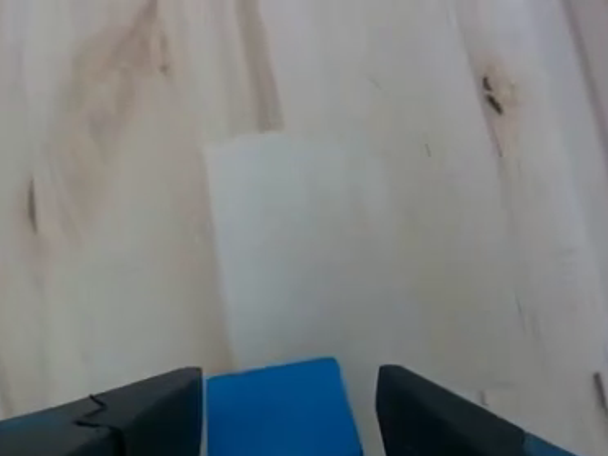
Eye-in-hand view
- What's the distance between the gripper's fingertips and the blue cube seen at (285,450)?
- about 13 millimeters
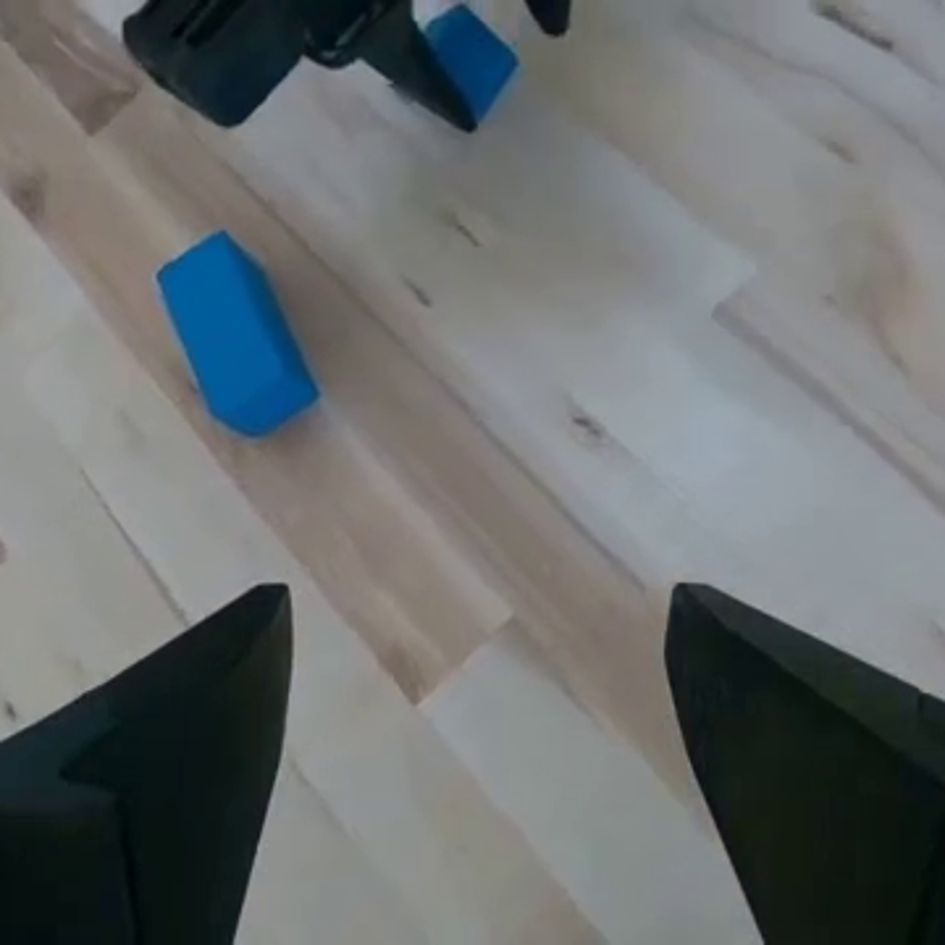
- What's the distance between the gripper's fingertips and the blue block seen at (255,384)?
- about 186 millimeters
